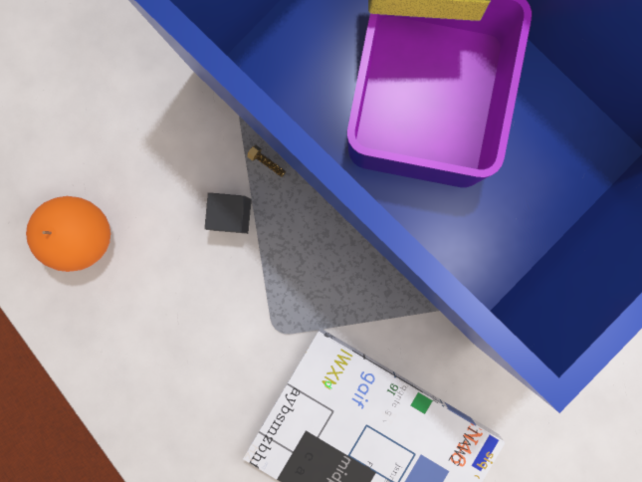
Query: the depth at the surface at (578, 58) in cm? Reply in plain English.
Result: It's roughly 48.0 cm from the lens.
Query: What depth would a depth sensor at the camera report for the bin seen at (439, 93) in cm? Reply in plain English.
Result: Close to 52.3 cm.
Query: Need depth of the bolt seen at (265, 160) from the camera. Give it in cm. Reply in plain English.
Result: That's 52.9 cm.
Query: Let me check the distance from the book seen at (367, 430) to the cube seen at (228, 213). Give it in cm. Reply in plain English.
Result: They're about 23.5 cm apart.
